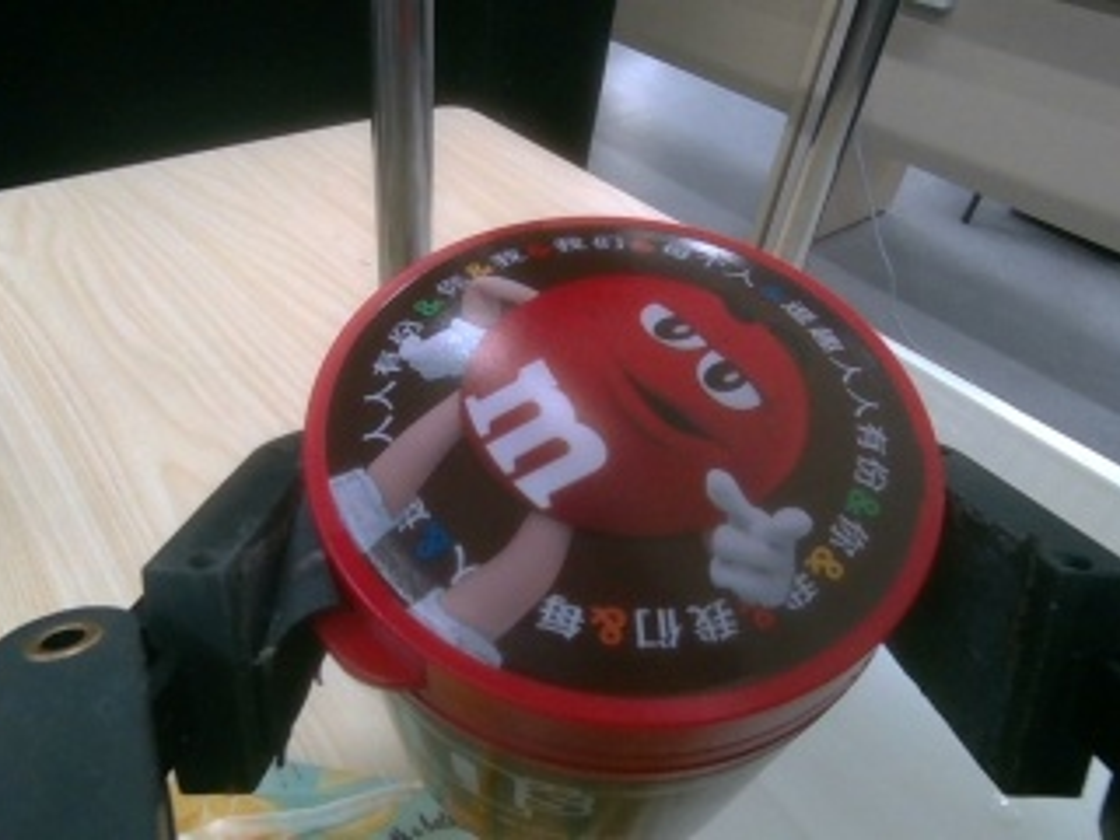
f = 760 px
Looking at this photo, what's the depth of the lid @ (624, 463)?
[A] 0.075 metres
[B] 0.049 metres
A
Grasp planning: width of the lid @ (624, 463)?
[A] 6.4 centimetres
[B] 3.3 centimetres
A
